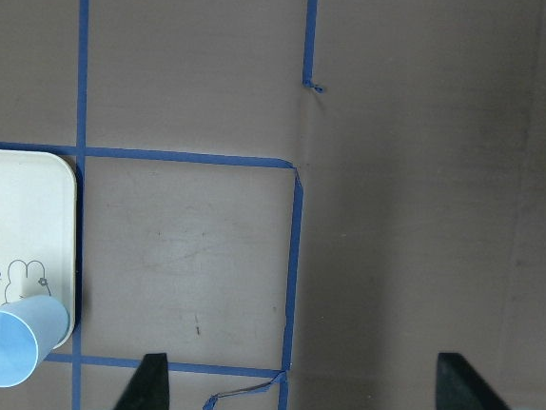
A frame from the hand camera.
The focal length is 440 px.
Operator: Estimate depth: the spot at pixel 62,403. Measure in metres.
Robot: 0.514 metres
Operator: Tell me the distance from the camera to the spot at pixel 270,202. Measure in metres.
Robot: 0.481 metres
Operator: How far is the spot at pixel 123,154 from where the picture was taken (metres)?
Robot: 0.479 metres
Operator: How far away from the viewer does the spot at pixel 264,210 sit (metres)?
Robot: 0.482 metres
Operator: Please determine how far apart the spot at pixel 312,167 and the spot at pixel 123,154 are. Measure in metres.
Robot: 0.206 metres
Operator: What's the distance from my viewpoint to the spot at pixel 61,198 (metres)?
Robot: 0.483 metres
Operator: Does the spot at pixel 312,167 lie beyond 0.25 metres of the camera? Reply YES or NO.
Robot: YES
